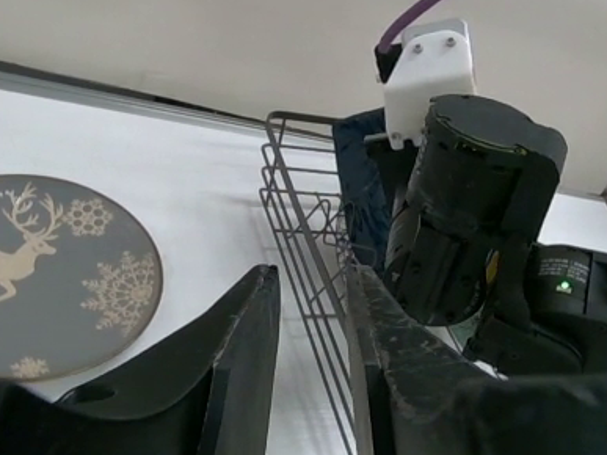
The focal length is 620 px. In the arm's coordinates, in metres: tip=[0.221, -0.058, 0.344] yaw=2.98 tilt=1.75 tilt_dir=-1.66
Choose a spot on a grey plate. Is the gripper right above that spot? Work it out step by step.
Grey plate: pixel (7, 276)
Spot straight below the gripper: below the picture
Offset right in the picture ≈ -0.144 m
Offset up in the picture ≈ 0.235 m
Picture right, in the arm's axes = (cos(yaw), sin(yaw)) = (cos(2.98), sin(2.98)) = (-0.987, 0.161)
Picture up, in the arm's axes = (-sin(yaw), cos(yaw)) = (-0.161, -0.987)
Move = offset right × picture right + offset up × picture up = -0.144 × (-0.987, 0.161) + 0.235 × (-0.161, -0.987) = (0.104, -0.255) m
Goal = tip + move = (0.221, -0.058) + (0.104, -0.255) = (0.325, -0.313) m
Length of the move = √(0.104² + (-0.255)²) = 0.275 m
Lined up (within 0.02 m)? 0.275 ≥ 0.02, so no
